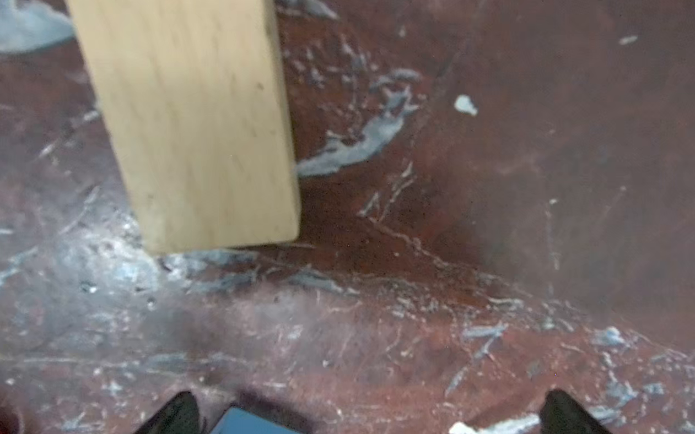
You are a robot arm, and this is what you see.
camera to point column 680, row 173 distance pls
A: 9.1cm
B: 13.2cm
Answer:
A
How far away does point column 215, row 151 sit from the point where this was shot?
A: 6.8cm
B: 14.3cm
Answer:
A
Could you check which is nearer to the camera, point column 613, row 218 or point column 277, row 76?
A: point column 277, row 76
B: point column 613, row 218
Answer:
A
